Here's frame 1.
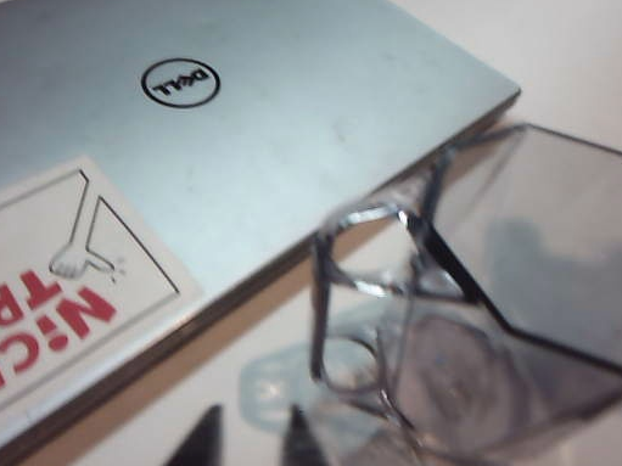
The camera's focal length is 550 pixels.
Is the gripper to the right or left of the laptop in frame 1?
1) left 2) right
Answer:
2
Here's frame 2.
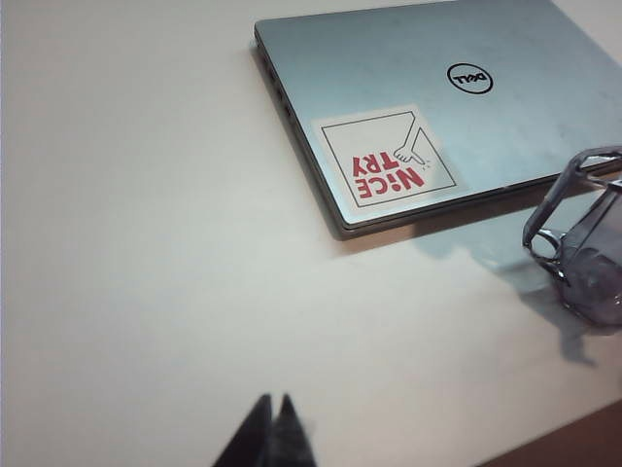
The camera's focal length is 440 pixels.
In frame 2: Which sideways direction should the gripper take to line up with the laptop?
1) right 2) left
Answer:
1
